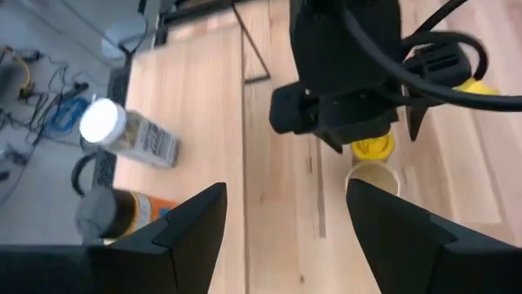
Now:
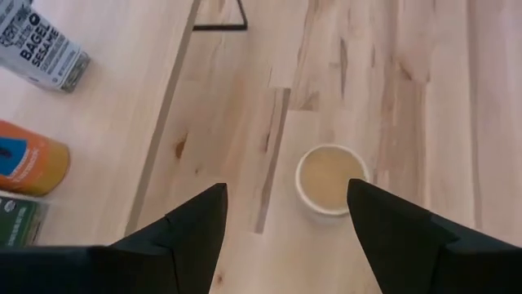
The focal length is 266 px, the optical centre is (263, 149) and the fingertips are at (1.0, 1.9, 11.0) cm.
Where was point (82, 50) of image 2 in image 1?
[177, 137]
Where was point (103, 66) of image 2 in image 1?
[190, 144]
